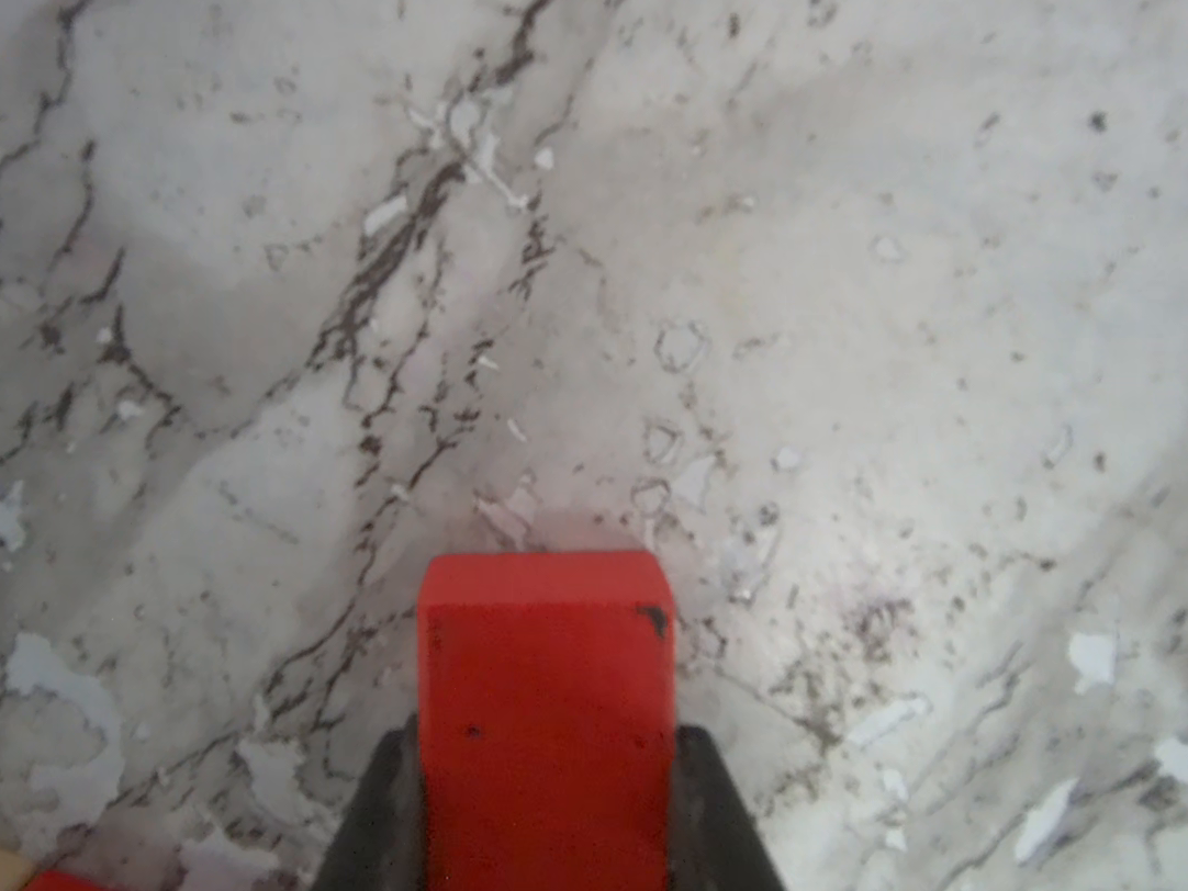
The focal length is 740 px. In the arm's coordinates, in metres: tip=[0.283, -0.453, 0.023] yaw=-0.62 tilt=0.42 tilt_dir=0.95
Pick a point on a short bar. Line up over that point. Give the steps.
Short bar: pixel (545, 699)
Going straight down, the gripper lands at: (524, 759)
Error right in the picture ≈ 0.002 m
Error up in the picture ≈ 0.015 m
Picture right, in the arm's axes = (cos(yaw), sin(yaw)) = (cos(-0.62), sin(-0.62)) = (0.814, -0.581)
Picture up, in the arm's axes = (-sin(yaw), cos(yaw)) = (0.581, 0.814)
Move = error right · picture right + error up · picture up = 0.002 · (0.814, -0.581) + 0.015 · (0.581, 0.814) = (0.010, 0.011) m
Target = tip + move = (0.283, -0.453) + (0.010, 0.011) = (0.293, -0.442) m
Distance to move = √(0.010² + 0.011²) = 0.015 m
Lined up before moving (within 0.02 m)? 0.015 < 0.02, so yes
